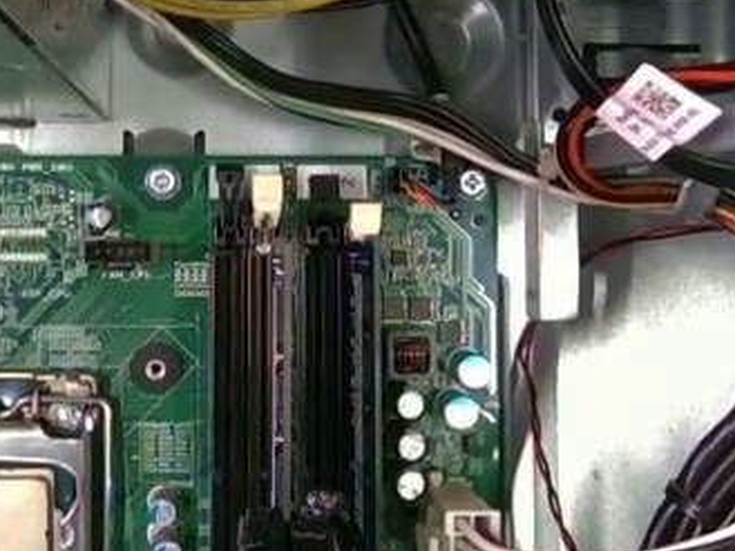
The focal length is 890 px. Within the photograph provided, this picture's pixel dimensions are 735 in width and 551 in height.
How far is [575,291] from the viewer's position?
0.226 m

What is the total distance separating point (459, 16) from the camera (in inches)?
8.77

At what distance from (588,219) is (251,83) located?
3.68 inches

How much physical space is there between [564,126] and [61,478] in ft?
0.443

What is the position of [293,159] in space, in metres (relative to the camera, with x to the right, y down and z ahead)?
(-0.018, -0.027, 0.208)

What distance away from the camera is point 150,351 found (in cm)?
20.3

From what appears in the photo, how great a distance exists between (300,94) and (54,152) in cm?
6.1

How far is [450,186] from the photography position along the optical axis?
212mm

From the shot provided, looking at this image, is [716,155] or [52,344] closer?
[716,155]

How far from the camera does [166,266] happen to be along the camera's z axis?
20.4 centimetres

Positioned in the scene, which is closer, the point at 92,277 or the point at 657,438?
the point at 92,277

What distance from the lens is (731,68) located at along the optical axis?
0.164 metres

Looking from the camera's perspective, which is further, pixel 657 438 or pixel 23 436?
pixel 657 438

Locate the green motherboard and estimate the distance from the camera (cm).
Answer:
[39, 257], 19.8 cm

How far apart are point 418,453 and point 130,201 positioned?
87 mm

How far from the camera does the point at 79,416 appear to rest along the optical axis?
200 millimetres

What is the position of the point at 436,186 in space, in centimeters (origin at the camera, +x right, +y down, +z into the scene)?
(1.6, -2.1, 21.3)

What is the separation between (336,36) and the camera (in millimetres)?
216
